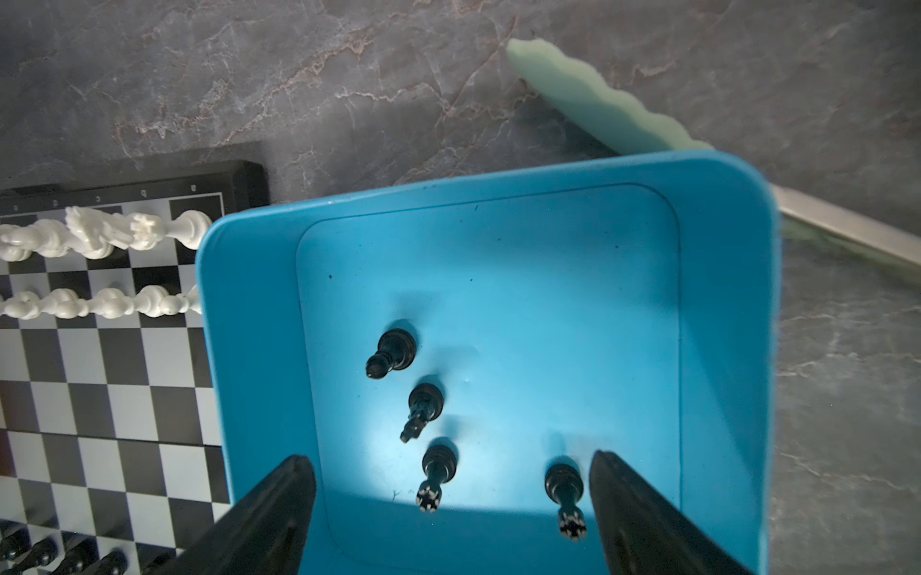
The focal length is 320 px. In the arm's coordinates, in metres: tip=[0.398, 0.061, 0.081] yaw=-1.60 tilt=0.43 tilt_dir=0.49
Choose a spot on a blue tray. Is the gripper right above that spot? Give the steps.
Blue tray: at (239, 298)
Going straight down, the gripper lands at: (476, 380)
Gap right in the picture ≈ -0.093 m
Gap up in the picture ≈ 0.041 m
Picture right, in the arm's axes = (cos(yaw), sin(yaw)) = (cos(-1.60), sin(-1.60)) = (-0.029, -1.000)
Picture up, in the arm's axes = (-sin(yaw), cos(yaw)) = (1.000, -0.029)
Move = gap right × picture right + gap up × picture up = -0.093 × (-0.029, -1.000) + 0.041 × (1.000, -0.029) = (0.044, 0.092) m
Goal = tip + move = (0.398, 0.061) + (0.044, 0.092) = (0.442, 0.153) m
Length of the move = √(0.044² + 0.092²) = 0.102 m
Lined up (within 0.02 m)? 0.102 ≥ 0.02, so no
